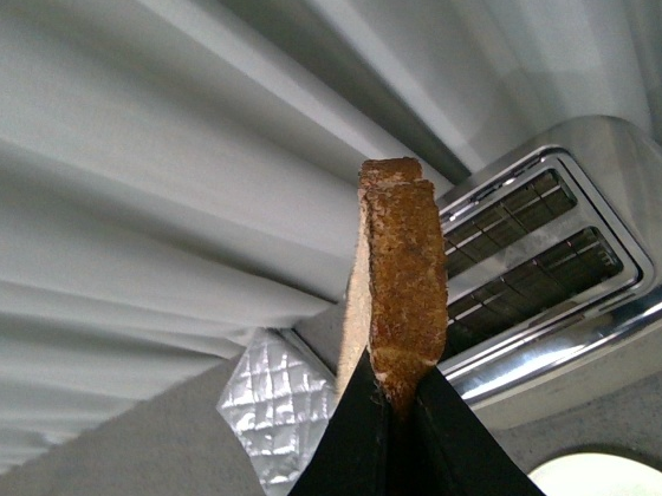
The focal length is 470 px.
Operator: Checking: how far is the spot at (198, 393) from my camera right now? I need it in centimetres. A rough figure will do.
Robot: 76 cm
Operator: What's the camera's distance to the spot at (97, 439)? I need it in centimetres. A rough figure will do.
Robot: 91 cm
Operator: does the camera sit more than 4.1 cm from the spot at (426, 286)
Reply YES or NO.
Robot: YES
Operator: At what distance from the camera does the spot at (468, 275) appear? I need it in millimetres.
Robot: 331 mm
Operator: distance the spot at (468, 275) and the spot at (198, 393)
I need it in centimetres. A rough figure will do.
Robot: 57 cm
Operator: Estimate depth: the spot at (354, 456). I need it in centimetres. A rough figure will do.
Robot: 7 cm
